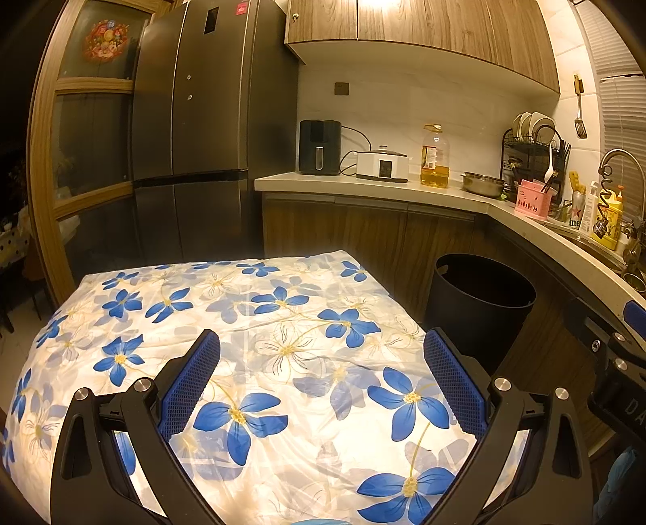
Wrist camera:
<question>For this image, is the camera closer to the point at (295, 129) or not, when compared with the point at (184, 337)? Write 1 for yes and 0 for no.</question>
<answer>0</answer>
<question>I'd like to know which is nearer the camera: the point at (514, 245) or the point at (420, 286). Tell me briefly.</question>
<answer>The point at (514, 245) is closer to the camera.</answer>
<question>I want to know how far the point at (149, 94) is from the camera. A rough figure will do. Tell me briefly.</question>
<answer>Close to 30 inches.</answer>
